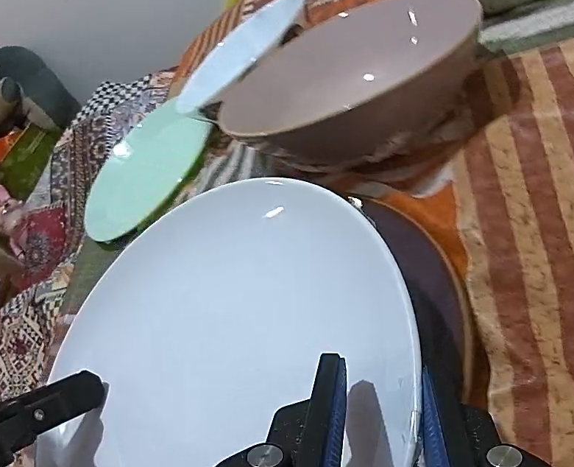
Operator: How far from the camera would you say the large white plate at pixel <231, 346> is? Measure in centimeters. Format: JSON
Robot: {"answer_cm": 17.9}
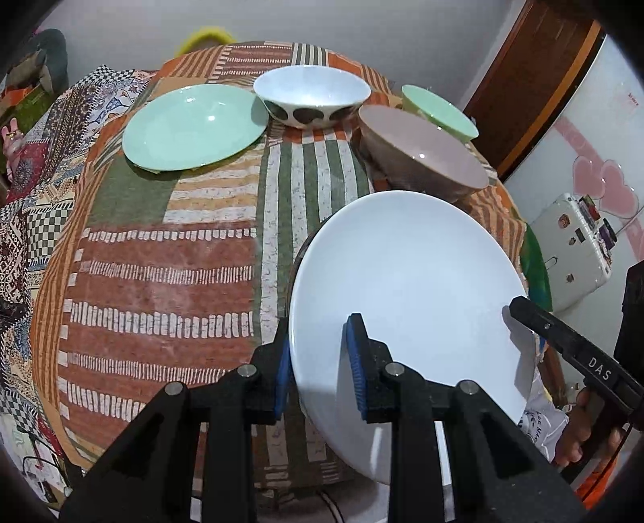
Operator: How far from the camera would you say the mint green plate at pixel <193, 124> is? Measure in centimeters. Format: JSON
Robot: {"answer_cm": 24.3}
